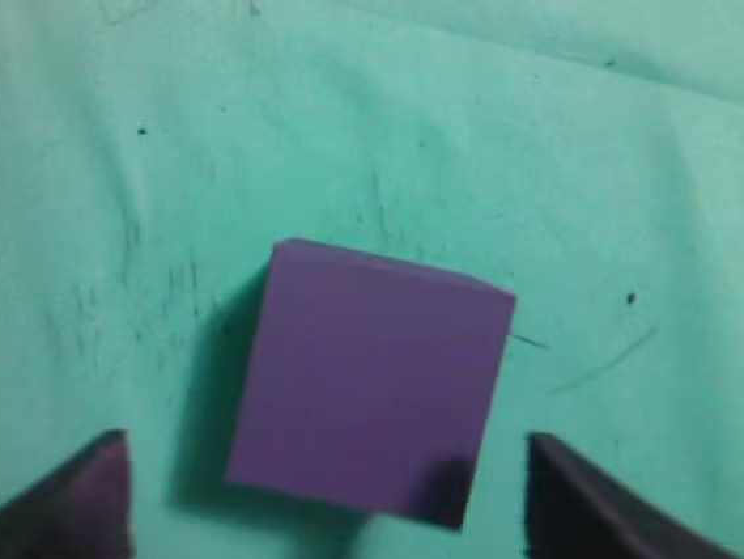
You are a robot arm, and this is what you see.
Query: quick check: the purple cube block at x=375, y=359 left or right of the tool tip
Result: Right
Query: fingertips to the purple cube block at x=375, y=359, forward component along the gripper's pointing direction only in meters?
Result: Approximately 0.022 m
